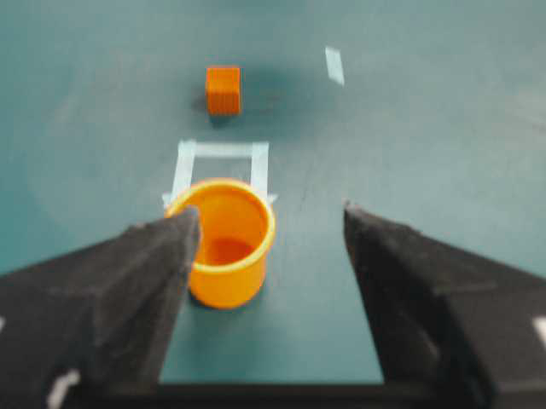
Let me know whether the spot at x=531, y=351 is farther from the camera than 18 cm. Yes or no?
No
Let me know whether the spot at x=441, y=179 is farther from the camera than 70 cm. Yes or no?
No
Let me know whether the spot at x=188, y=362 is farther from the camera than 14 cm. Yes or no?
Yes
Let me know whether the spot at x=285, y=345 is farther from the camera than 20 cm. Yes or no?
Yes
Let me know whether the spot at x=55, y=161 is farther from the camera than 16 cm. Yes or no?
Yes
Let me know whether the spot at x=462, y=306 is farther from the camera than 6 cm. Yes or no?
Yes
